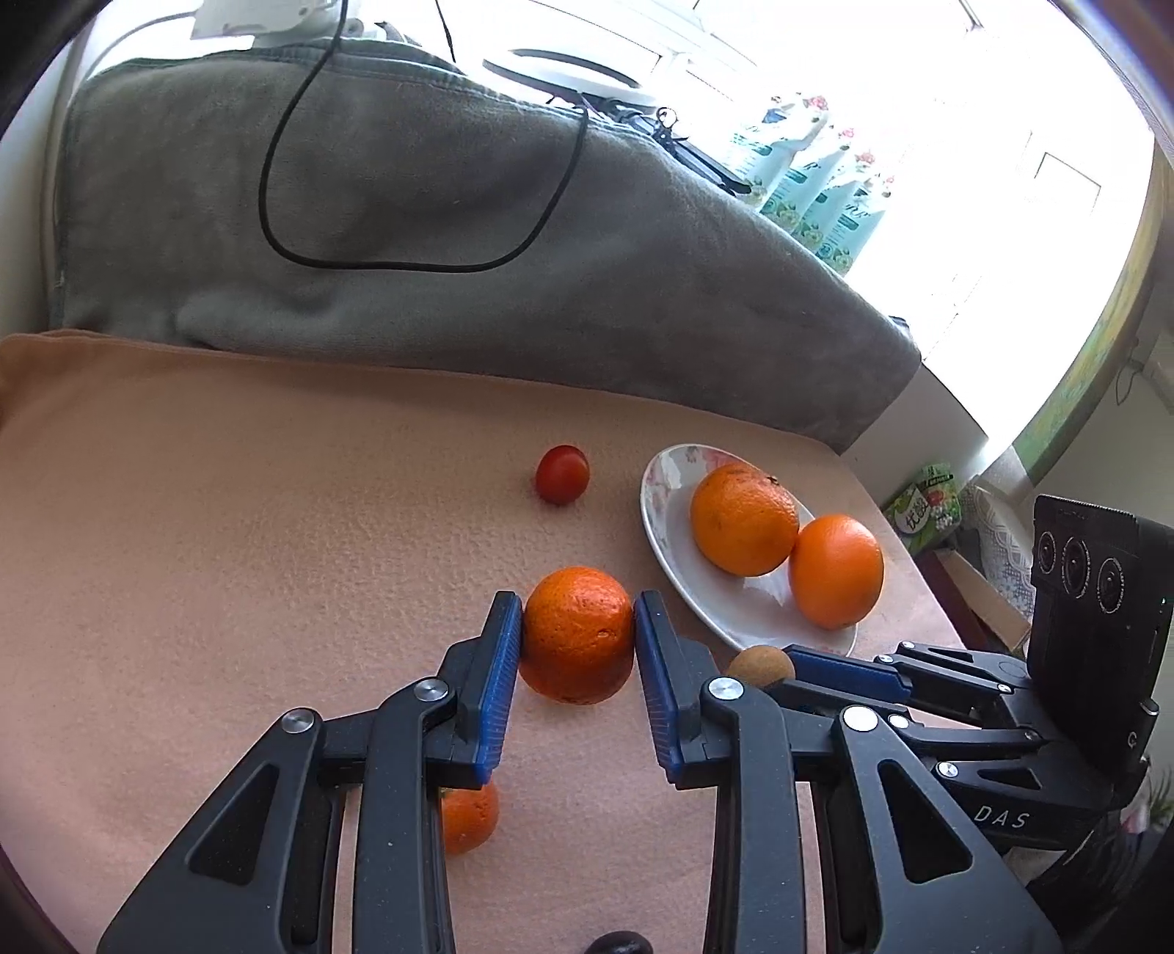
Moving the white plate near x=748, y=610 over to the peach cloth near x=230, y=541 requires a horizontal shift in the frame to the left.
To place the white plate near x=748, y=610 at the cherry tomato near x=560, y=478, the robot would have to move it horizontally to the left in the image.
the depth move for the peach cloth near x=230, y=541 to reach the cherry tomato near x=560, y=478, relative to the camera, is farther
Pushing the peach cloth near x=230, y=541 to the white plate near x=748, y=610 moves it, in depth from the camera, farther
